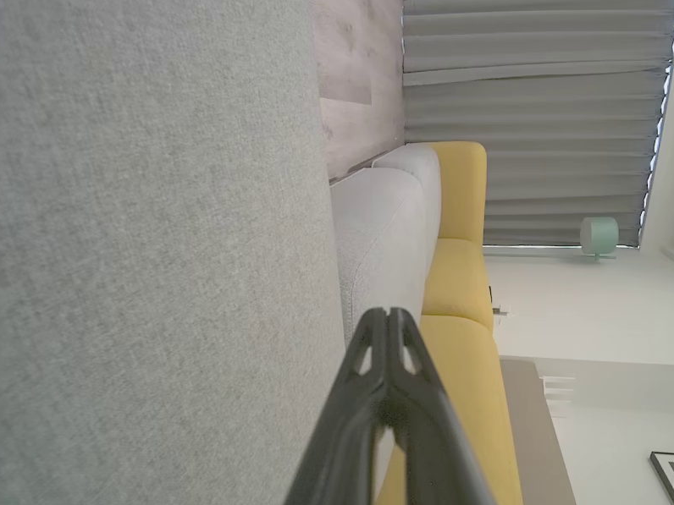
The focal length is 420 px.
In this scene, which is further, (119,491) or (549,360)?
(549,360)

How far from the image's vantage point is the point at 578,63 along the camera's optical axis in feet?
10.15

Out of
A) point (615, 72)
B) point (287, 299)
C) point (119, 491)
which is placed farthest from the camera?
point (615, 72)

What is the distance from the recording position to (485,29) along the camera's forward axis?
319.9 centimetres

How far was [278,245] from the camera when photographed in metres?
0.27

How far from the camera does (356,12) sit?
6.403 feet

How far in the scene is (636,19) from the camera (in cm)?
291.7

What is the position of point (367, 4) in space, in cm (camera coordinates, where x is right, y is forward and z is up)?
(15.5, 214.4, 123.9)

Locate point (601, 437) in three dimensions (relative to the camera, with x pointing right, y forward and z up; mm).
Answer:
(1204, 1685, -844)

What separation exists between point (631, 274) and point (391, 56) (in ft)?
7.63

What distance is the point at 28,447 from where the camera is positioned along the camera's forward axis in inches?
4.68

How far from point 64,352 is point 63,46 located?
0.301 ft

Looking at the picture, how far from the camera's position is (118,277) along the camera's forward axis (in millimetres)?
150

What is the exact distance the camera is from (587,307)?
92.73 inches

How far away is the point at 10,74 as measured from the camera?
119 millimetres

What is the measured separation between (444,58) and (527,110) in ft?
2.58

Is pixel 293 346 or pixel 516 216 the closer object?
pixel 293 346

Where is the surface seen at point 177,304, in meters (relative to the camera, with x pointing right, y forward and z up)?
(-0.065, 0.177, -0.022)

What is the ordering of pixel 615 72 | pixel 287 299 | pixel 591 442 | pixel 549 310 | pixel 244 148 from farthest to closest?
pixel 615 72
pixel 549 310
pixel 591 442
pixel 287 299
pixel 244 148

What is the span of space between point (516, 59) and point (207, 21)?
142.40 inches

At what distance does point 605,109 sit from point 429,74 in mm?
1434

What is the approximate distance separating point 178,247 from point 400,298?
0.78 metres

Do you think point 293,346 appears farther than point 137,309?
Yes
